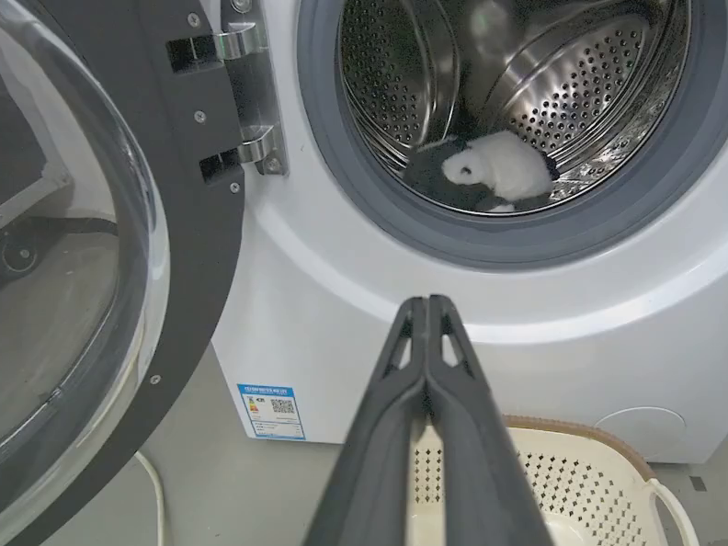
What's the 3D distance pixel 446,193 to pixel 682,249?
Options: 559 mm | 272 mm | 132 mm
272 mm

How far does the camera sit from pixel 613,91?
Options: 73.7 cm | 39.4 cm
73.7 cm

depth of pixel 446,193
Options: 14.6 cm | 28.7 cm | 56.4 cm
56.4 cm

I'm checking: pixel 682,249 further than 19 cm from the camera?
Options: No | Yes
Yes

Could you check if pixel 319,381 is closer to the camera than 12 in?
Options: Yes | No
No

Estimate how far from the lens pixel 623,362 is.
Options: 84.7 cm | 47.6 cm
47.6 cm

